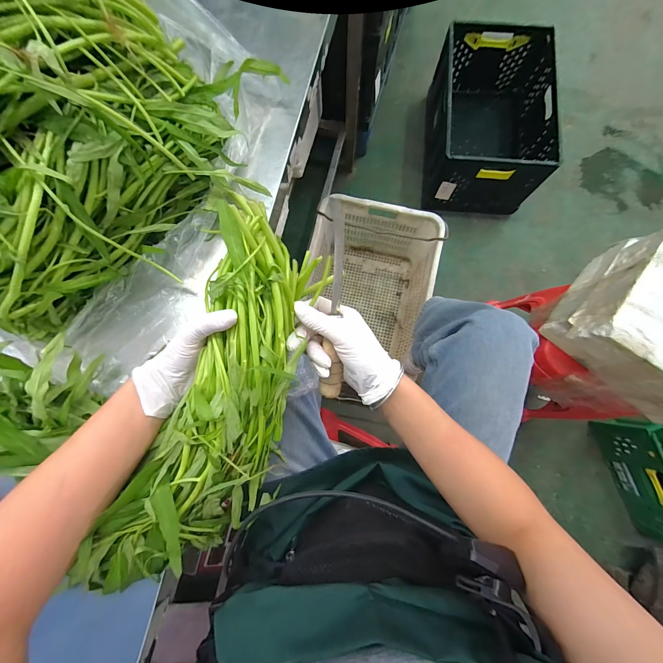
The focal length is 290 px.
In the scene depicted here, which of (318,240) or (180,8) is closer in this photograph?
(180,8)

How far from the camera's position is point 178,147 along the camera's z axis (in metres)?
0.324

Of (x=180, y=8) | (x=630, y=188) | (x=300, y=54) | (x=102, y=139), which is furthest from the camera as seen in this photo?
(x=630, y=188)

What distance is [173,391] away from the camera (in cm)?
29.0

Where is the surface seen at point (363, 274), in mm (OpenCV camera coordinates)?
(136, -246, 1234)

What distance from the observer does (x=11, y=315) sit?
31.6cm

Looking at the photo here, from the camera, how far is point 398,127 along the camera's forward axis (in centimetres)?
134.6

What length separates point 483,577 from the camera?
236 millimetres

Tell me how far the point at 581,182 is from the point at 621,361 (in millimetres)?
1190

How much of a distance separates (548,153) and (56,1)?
4.431ft

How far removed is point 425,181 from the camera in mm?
1258

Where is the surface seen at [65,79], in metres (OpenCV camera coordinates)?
(-0.233, -0.221, 0.253)

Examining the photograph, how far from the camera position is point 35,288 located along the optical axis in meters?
0.314

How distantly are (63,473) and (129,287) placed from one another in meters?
0.221

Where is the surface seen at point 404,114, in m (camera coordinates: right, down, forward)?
(0.339, -1.015, 1.346)

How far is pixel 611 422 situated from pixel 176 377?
1342 mm

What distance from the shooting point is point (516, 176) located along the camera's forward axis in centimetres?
107.2

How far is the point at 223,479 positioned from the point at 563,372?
746mm

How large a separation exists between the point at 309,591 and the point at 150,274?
0.385m

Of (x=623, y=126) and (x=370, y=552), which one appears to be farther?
(x=623, y=126)

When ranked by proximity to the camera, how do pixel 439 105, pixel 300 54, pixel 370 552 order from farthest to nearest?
pixel 439 105
pixel 300 54
pixel 370 552

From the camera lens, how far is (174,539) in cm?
25.0

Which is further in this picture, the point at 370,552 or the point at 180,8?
the point at 180,8
